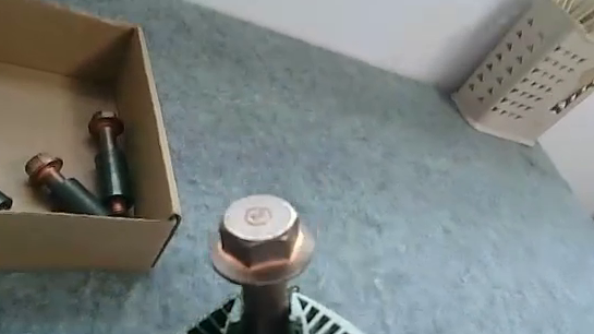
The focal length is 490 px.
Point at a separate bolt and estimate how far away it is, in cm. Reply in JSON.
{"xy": [70, 194], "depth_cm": 25.4}
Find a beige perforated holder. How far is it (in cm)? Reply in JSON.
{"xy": [545, 68], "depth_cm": 56.9}
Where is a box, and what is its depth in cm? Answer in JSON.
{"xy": [26, 68], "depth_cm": 30.6}
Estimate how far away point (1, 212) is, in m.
0.20
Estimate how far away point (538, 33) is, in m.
0.55
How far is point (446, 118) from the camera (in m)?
0.60
